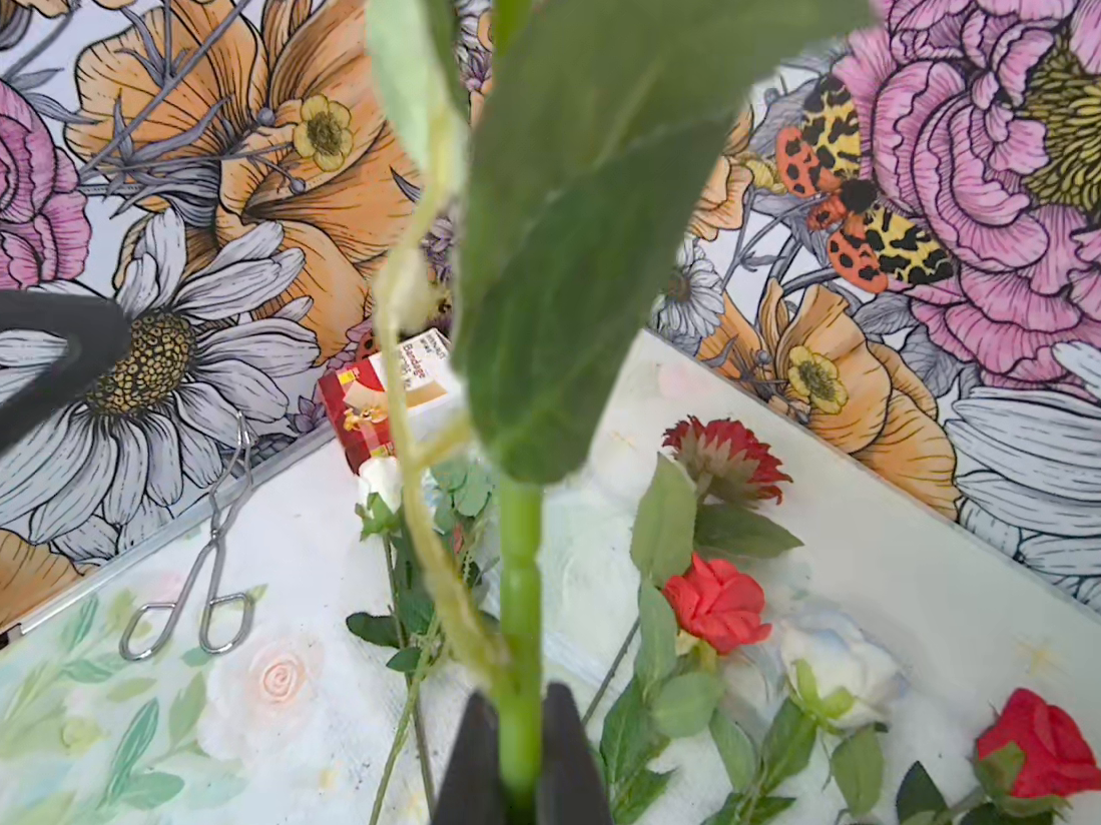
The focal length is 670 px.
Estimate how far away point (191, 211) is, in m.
0.550
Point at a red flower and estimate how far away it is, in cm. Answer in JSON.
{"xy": [715, 598], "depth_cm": 46.3}
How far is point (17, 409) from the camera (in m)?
0.181
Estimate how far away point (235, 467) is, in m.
0.682
